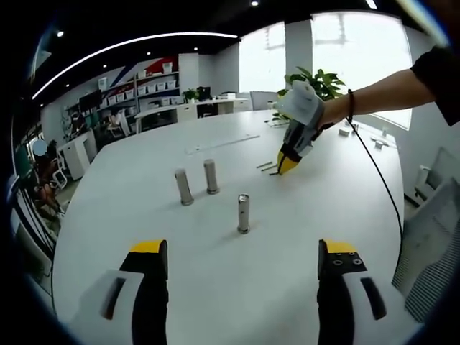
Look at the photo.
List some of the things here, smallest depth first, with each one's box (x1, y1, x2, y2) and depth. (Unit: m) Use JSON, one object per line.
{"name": "metal cylinder", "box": [238, 194, 249, 234], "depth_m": 0.181}
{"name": "white desk", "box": [53, 111, 404, 345], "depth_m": 0.200}
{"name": "metal cylinder", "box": [175, 169, 194, 206], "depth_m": 0.259}
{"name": "metal cylinder", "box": [203, 159, 219, 195], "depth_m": 0.262}
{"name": "green potted plant", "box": [272, 66, 345, 121], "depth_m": 0.627}
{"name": "gray mesh chair", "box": [250, 91, 278, 111], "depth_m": 1.620}
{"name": "white desk", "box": [134, 98, 251, 134], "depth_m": 2.611}
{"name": "white cabinet", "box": [176, 104, 198, 123], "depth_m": 2.629}
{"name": "green potted plant", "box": [183, 88, 199, 103], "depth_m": 2.950}
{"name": "white storage bin", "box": [137, 86, 147, 96], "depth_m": 3.629}
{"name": "white storage bin", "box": [162, 63, 172, 74], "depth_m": 3.749}
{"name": "white storage bin", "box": [147, 84, 156, 93], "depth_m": 3.763}
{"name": "white storage bin", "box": [167, 80, 176, 89], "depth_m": 4.104}

